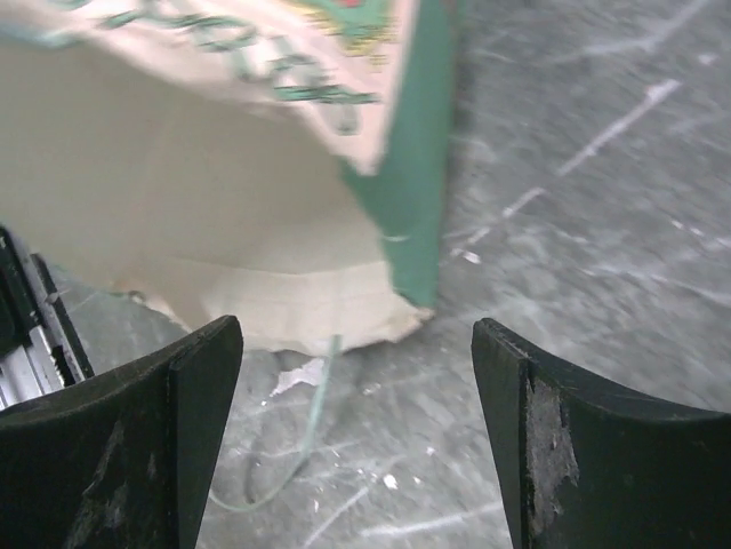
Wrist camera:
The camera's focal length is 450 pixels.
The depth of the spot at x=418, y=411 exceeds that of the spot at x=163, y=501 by 6.8 in.
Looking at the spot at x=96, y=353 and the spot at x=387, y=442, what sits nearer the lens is the spot at x=387, y=442.
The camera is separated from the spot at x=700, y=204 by 10.4 in.
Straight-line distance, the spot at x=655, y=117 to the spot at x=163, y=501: 12.9 in.
